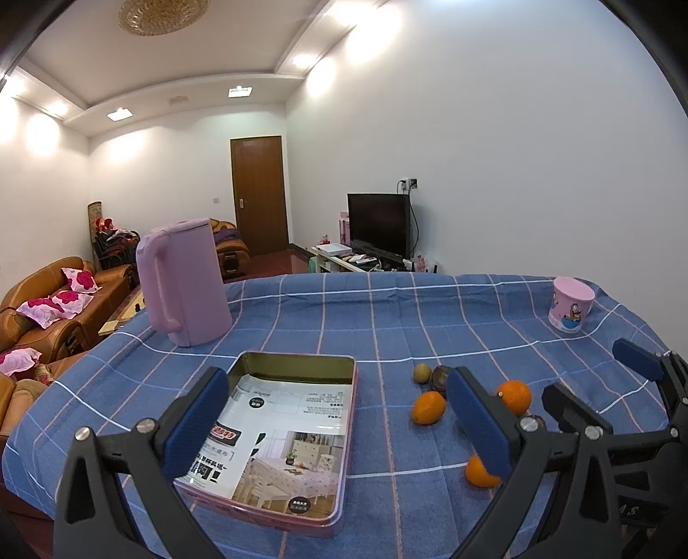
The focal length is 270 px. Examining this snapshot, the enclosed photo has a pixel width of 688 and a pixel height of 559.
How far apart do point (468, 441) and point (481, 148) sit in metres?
1.42

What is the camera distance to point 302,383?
32.4cm

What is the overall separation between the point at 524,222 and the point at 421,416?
3.936ft

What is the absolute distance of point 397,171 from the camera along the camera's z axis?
1759mm

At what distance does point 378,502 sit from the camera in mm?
168

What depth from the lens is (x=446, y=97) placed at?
1142 millimetres

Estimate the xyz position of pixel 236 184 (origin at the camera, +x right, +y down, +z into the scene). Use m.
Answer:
(-1.616, -1.771, 3.779)

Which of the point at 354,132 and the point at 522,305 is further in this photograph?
the point at 354,132

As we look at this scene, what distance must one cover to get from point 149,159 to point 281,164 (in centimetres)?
226.3

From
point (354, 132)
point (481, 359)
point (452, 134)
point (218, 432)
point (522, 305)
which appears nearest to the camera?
point (218, 432)

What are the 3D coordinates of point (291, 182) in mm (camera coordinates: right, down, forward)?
(-741, -1852, 4031)

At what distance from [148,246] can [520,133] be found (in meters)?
1.45

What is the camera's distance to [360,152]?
83.23 inches

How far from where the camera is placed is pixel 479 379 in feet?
0.98

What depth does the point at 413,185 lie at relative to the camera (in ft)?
5.43

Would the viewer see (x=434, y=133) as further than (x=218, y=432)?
Yes

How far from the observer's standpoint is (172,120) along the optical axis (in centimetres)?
290.6
